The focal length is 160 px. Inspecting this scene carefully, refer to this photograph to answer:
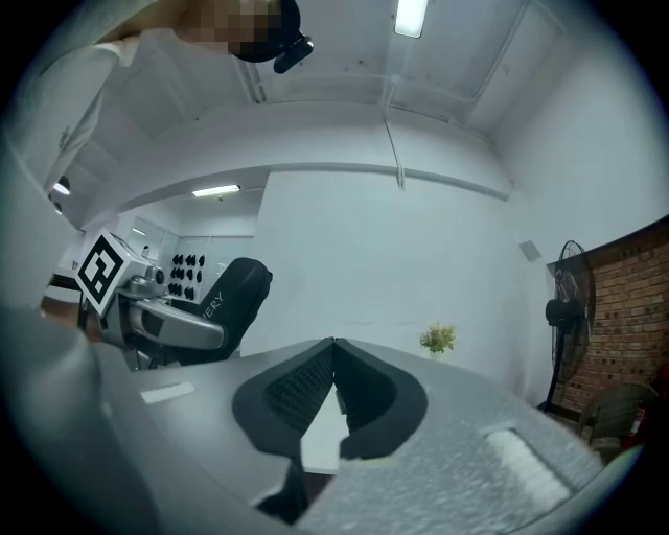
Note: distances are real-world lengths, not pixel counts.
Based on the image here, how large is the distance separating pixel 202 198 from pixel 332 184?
3835 mm

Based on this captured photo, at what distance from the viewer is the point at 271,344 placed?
823mm

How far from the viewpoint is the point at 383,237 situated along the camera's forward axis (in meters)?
0.97

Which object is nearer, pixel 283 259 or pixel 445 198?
pixel 283 259

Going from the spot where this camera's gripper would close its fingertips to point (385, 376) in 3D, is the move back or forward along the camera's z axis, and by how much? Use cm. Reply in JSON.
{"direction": "back", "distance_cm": 4.5}

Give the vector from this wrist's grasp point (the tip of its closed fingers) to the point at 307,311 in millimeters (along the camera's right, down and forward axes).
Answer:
(-151, 213, 761)

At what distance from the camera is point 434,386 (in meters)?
0.05

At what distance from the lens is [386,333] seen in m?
0.83

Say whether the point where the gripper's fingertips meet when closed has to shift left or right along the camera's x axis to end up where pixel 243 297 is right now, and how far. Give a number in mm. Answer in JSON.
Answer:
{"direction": "left", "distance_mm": 93}

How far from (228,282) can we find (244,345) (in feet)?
3.01

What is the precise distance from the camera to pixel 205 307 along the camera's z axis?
14.2 cm

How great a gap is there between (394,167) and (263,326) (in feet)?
4.63

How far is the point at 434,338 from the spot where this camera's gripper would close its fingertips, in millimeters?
665

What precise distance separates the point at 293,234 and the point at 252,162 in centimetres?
77.4

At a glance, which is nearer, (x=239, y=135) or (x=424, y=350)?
(x=424, y=350)

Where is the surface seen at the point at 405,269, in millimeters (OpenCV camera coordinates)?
(425, 25, 922)

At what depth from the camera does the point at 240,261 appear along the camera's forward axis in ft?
0.60

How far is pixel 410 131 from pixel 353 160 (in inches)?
30.14

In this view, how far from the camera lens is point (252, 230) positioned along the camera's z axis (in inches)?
119.93

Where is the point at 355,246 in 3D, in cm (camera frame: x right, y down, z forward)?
(12.4, -11.6, 95.7)

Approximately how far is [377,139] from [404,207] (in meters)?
0.69

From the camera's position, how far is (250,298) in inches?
6.33

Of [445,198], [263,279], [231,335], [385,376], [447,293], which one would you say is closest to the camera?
[385,376]

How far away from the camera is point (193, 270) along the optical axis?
293.9cm

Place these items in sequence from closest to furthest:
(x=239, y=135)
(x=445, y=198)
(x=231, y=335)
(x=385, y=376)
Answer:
(x=385, y=376) < (x=231, y=335) < (x=445, y=198) < (x=239, y=135)

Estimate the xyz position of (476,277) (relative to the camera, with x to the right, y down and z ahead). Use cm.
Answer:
(99.4, 8.8, 90.1)

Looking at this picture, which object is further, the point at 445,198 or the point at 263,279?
the point at 445,198
